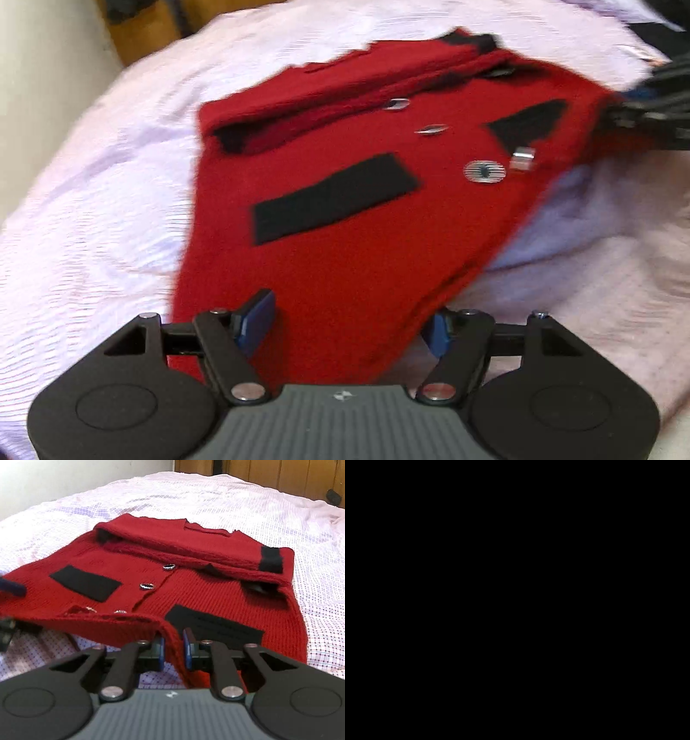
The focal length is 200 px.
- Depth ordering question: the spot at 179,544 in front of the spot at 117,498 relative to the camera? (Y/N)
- Y
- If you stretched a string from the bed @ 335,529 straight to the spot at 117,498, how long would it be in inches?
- 34.4 inches
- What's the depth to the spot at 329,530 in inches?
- 21.6 inches
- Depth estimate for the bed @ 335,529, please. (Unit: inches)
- 22.4 inches
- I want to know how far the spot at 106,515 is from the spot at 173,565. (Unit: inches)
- 13.1 inches
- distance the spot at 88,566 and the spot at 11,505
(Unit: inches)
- 68.8 inches
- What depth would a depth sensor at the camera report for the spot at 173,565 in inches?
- 13.1 inches
